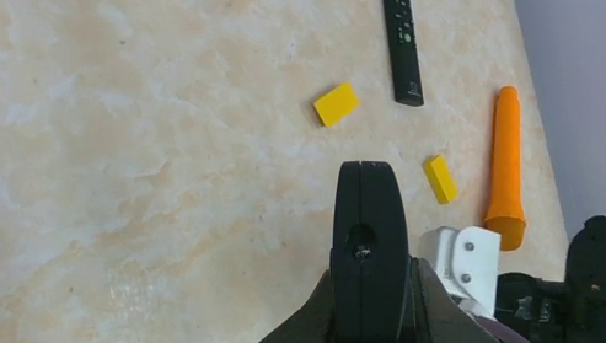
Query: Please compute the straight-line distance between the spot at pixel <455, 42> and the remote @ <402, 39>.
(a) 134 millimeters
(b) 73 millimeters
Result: a
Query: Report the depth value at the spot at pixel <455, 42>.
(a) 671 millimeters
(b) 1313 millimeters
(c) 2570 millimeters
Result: a
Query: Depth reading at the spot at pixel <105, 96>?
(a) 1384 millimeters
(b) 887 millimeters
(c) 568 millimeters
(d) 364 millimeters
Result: d
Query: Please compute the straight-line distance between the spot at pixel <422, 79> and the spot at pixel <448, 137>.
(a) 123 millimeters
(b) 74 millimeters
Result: b
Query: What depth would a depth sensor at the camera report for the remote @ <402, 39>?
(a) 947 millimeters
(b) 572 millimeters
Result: b
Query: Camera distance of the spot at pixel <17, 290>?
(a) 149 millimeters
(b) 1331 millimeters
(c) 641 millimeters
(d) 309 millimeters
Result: d
